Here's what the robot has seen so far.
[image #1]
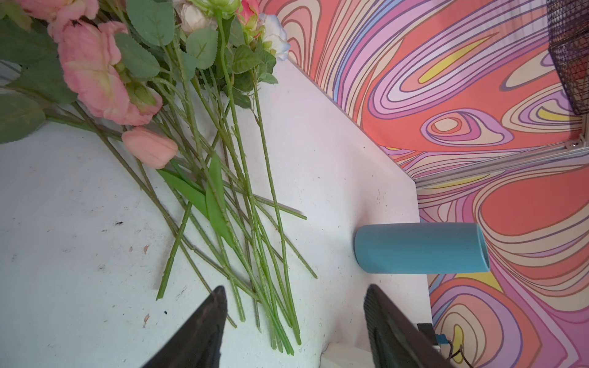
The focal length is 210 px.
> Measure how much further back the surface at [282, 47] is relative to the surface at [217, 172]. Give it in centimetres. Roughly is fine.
roughly 14 centimetres
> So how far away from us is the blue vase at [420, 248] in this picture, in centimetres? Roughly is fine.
roughly 36 centimetres
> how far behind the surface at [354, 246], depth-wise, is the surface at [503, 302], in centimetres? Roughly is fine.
roughly 13 centimetres
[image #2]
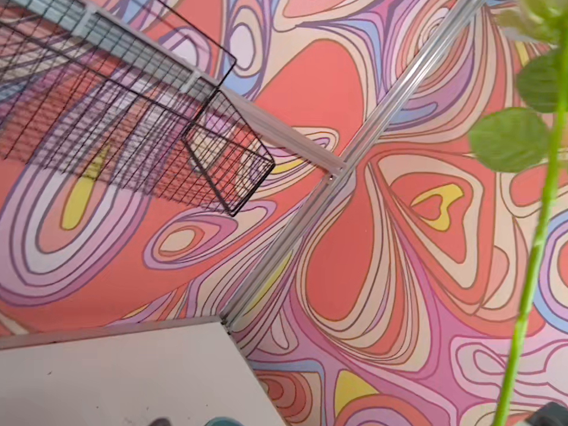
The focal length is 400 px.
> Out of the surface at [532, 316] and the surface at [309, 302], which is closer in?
the surface at [532, 316]
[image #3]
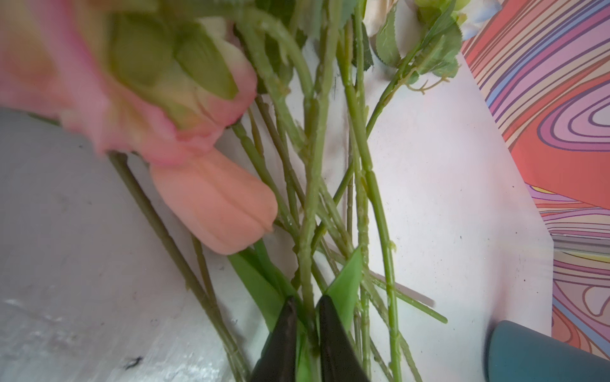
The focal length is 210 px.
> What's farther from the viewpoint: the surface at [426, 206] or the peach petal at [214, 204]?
the surface at [426, 206]
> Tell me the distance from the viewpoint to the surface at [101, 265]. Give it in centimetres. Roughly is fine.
roughly 9 centimetres
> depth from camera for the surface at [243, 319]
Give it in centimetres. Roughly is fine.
roughly 12 centimetres
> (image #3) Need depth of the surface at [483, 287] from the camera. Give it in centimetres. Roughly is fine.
roughly 30 centimetres
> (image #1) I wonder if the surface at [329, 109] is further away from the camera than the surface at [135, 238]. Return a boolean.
true
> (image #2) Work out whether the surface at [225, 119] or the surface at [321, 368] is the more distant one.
the surface at [321, 368]
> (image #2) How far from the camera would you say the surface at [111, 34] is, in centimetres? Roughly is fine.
roughly 45 centimetres
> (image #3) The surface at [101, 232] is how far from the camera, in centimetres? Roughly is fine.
roughly 9 centimetres
